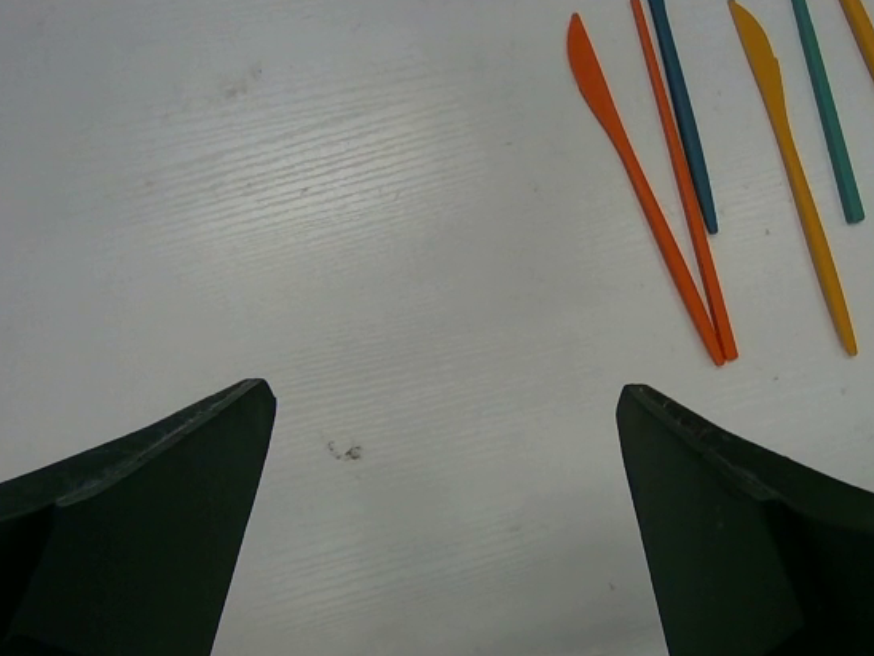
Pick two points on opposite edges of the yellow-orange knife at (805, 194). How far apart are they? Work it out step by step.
Physical span ≈ 17.9 cm
Edges: (745, 10), (857, 352)
Apparent span = √((857 - 745)² + (352 - 10)²) = 360 px
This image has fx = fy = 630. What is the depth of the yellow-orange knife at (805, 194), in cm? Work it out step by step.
Depth = focal length · physical span / apparent span = 630 · 17.9 / 360 = 31.3 cm
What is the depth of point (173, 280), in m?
0.296
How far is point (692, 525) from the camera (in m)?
0.103
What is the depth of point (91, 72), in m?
0.297
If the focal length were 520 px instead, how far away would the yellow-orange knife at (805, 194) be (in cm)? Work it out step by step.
Depth = focal length · physical span / apparent span = 520 · 17.9 / 360 = 25.9 cm
